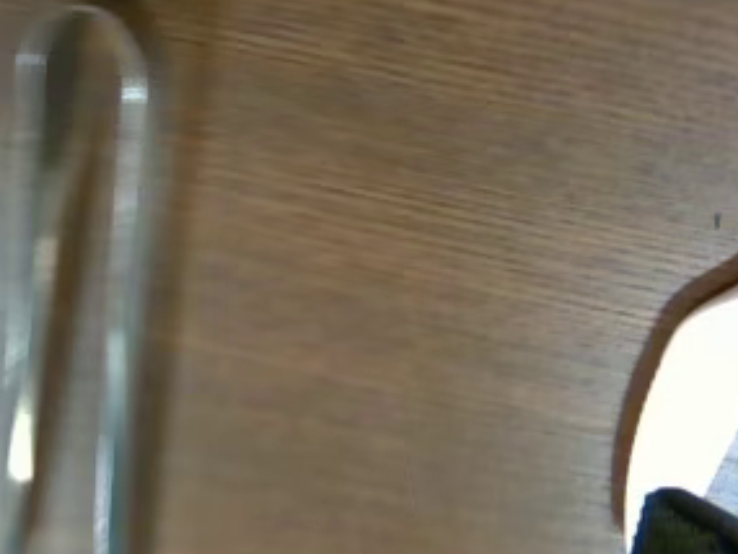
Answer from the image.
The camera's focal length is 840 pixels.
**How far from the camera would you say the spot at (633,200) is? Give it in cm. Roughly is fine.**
roughly 18 cm

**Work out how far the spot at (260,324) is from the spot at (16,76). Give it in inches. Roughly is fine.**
roughly 3 in

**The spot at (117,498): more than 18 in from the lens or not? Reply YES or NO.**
NO

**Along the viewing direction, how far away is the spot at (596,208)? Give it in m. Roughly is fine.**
roughly 0.18 m

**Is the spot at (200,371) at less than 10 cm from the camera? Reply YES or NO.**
NO

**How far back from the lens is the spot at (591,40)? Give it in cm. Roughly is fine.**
roughly 16 cm

